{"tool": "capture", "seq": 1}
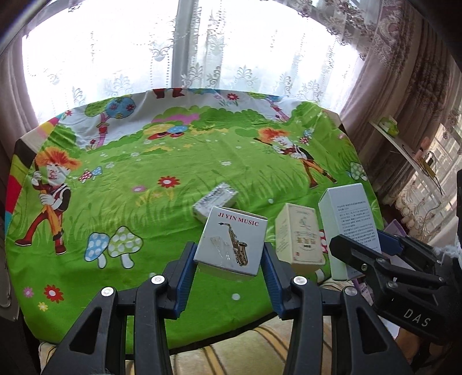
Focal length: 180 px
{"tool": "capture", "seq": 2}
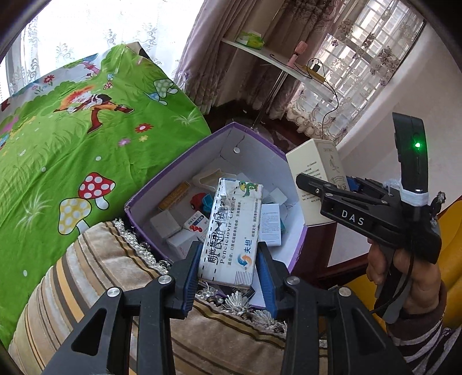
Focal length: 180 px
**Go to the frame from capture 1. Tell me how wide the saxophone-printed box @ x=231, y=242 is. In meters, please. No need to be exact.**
Approximately 0.04m.

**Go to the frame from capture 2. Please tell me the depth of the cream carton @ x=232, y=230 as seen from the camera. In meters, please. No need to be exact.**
Depth: 0.11m.

